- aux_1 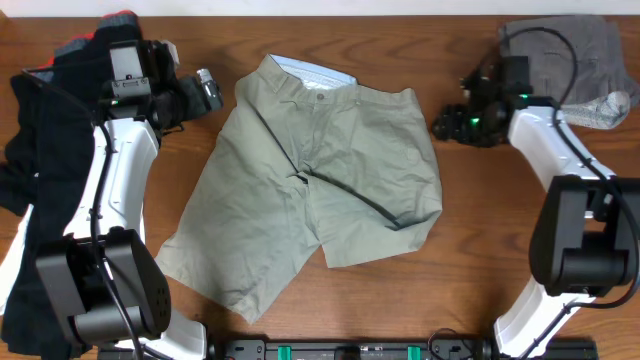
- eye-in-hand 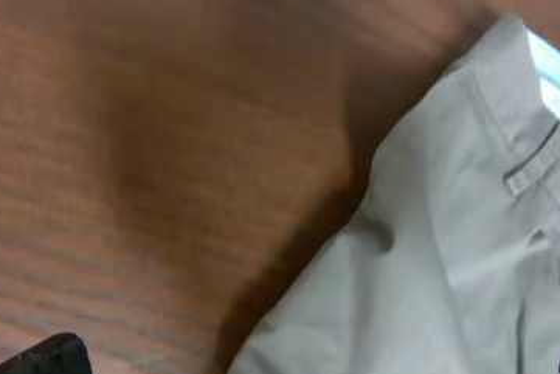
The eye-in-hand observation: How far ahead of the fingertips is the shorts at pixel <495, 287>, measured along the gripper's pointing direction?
143 mm
